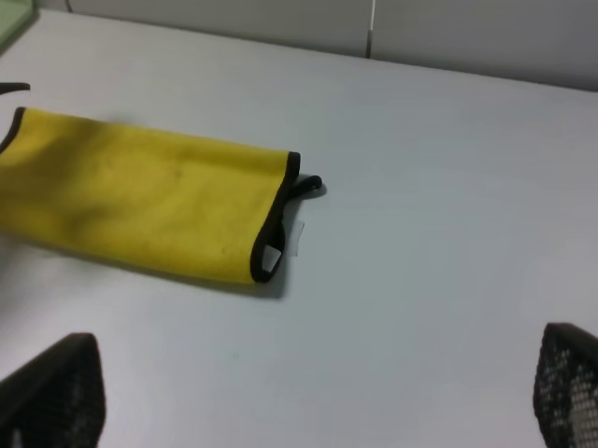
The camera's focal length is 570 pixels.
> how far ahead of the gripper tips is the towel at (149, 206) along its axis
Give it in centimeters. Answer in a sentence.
Measured along the approach axis, the fingertips are short of the towel at (149, 206) by 37.9 cm.
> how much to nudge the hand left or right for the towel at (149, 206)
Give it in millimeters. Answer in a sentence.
The sideways correction needed to align the end effector with the towel at (149, 206) is 125 mm left.
